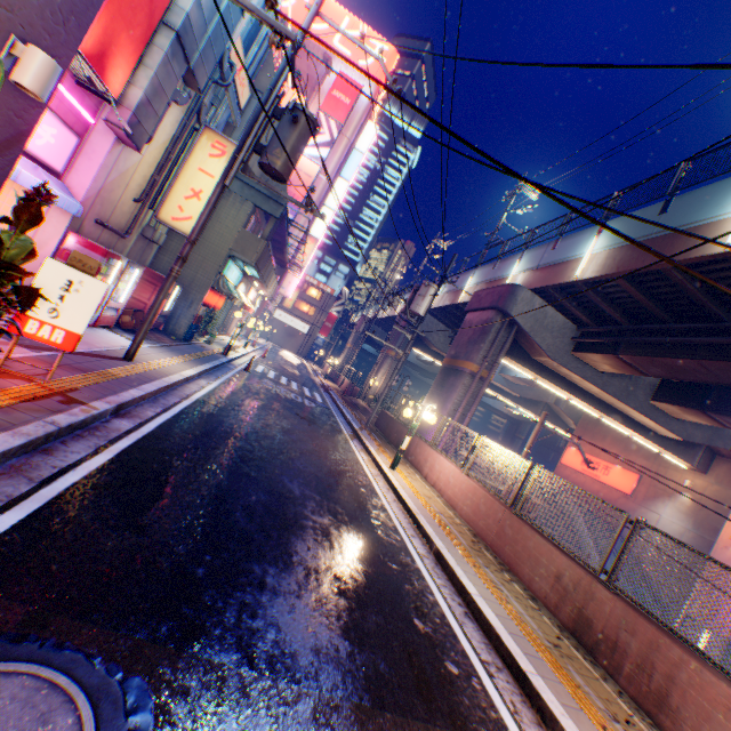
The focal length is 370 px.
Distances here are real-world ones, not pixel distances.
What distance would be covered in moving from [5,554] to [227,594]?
1783 millimetres

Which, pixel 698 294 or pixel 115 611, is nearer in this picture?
pixel 115 611

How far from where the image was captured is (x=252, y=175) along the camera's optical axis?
28.9 ft

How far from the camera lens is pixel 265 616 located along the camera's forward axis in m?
3.51

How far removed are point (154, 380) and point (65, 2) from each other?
241 inches

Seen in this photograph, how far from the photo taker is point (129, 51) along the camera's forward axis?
7.35 metres

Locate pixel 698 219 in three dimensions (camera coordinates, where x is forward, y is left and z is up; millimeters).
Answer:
(10461, -9529, 4168)

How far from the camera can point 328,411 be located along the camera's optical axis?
18.2m

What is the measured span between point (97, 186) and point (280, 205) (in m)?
7.95

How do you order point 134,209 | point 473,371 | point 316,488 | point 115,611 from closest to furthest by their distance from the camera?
point 115,611
point 316,488
point 134,209
point 473,371

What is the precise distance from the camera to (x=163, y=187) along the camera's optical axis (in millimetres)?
11578

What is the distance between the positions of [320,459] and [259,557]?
203 inches

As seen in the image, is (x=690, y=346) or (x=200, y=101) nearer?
(x=200, y=101)

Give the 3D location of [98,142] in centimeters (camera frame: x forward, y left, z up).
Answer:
(851, 621, 520)

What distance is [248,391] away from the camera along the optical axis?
522 inches

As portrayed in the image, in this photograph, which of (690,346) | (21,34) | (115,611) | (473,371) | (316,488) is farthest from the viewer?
(473,371)

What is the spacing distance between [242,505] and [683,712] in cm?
616

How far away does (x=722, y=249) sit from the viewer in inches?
369

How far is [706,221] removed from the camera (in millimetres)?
10242

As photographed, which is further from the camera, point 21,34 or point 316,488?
point 316,488

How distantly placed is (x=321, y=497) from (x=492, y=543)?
437 cm

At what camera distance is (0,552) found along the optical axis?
9.21ft

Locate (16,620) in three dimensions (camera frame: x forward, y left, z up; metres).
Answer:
(2.41, 2.30, -1.68)
